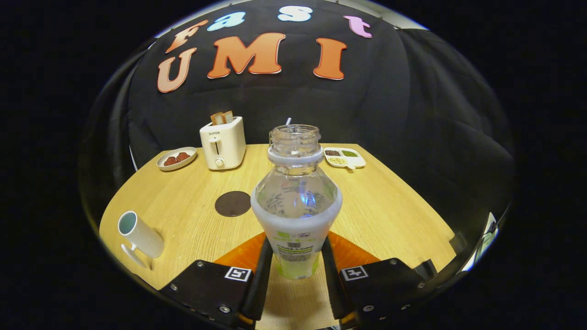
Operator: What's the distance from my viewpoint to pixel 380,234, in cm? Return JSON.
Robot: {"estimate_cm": 24.3}
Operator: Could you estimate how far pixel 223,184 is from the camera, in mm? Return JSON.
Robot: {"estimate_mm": 379}
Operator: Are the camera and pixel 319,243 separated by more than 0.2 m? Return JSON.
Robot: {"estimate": false}
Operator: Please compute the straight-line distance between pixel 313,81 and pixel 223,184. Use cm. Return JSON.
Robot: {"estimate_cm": 61.2}
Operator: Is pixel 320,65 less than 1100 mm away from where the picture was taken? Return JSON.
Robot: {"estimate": true}
